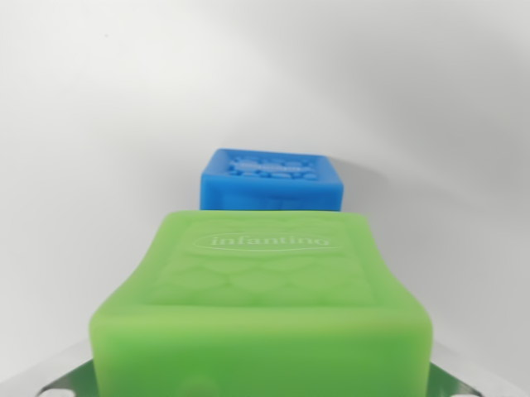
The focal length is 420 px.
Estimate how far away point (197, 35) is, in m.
0.19
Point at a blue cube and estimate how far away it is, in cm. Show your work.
Location: (242, 179)
Endpoints: (201, 179), (340, 180)
Size in pixels = √((340 - 201)² + (180 - 179)²) = 139 px
Actual size ≈ 5.2 cm
Depth = focal length × actual size / size in pixels = 420 × 5.2 / 139 = 15.7 cm
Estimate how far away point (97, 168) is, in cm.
20.5
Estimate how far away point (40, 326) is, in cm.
23.0
